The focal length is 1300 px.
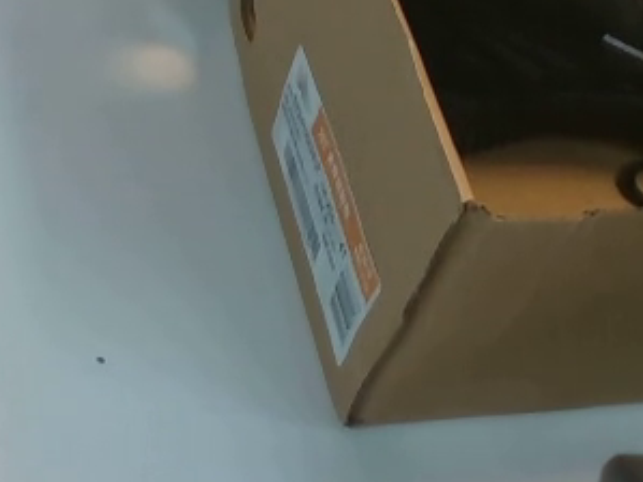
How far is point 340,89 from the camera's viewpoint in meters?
0.431

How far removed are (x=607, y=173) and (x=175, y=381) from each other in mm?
214

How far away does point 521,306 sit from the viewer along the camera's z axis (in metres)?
0.397

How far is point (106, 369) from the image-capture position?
17.27 inches

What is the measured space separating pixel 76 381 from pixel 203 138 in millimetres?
125

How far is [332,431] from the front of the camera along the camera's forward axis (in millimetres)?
447

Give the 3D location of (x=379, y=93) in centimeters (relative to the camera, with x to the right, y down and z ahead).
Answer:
(1.7, -4.5, 40.2)

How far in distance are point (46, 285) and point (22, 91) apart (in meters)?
0.092

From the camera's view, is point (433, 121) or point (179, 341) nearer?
point (433, 121)

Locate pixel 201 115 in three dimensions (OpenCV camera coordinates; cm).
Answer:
(-4.8, -5.0, 52.1)

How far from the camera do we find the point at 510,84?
513mm

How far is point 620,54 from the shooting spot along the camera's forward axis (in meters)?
0.508

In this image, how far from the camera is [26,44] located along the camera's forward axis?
0.520 meters

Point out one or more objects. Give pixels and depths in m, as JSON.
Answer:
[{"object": "label", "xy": [323, 196], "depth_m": 0.447}]

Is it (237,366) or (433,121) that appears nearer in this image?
(433,121)

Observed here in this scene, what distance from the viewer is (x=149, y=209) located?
0.486m

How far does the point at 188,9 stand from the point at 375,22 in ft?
0.553

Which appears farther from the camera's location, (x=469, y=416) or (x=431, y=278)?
(x=469, y=416)
